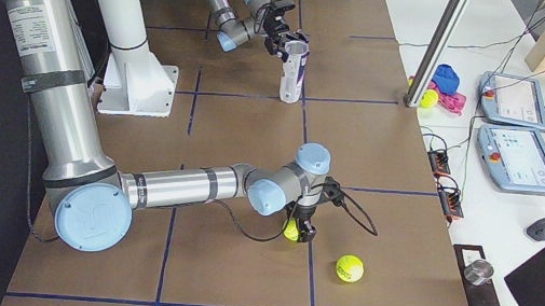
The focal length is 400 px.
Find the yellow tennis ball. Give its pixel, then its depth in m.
(350, 267), 1.018 m
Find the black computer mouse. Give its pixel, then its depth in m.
(544, 228), 1.244 m
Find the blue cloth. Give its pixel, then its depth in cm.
(445, 77), 168.1 cm
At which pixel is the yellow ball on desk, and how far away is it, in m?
(431, 98), 1.548 m
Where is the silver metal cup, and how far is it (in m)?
(478, 272), 1.088 m
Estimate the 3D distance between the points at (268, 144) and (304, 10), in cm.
84.5
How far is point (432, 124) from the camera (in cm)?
153.8
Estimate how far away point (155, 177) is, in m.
0.843
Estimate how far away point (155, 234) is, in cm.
114.4
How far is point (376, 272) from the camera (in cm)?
107.9
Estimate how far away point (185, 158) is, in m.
1.305
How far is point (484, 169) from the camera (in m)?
1.399
